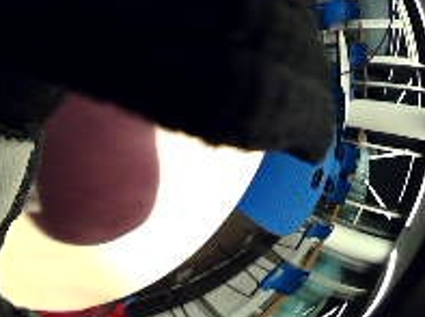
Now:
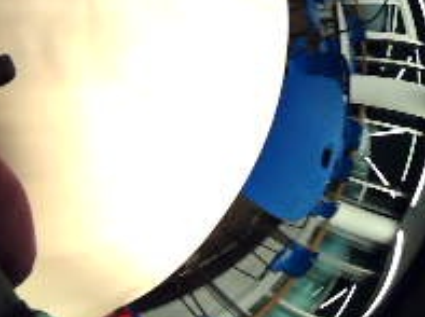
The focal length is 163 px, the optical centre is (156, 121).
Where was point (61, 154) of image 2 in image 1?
[124, 172]
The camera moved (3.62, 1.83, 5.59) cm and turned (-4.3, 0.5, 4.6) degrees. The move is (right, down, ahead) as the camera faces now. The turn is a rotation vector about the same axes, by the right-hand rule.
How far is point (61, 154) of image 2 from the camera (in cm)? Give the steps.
Same point in image 1: (124, 172)
Lens distortion: too large to triangulate
Depth by eye ≈ 10.1 cm
